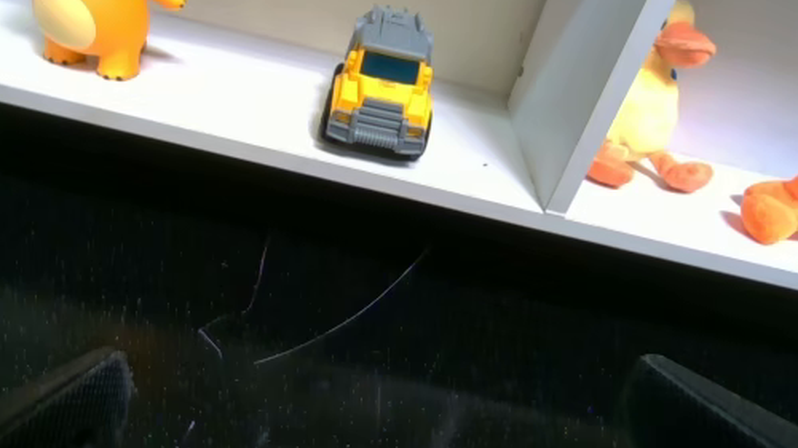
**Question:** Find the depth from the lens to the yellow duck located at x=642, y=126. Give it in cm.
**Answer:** Roughly 34.5 centimeters

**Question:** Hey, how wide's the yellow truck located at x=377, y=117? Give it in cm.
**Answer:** Roughly 5.4 centimeters

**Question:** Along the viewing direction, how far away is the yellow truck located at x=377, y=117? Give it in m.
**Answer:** Roughly 0.285 meters

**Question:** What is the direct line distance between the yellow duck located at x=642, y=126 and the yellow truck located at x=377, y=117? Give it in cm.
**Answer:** Roughly 19.1 centimeters

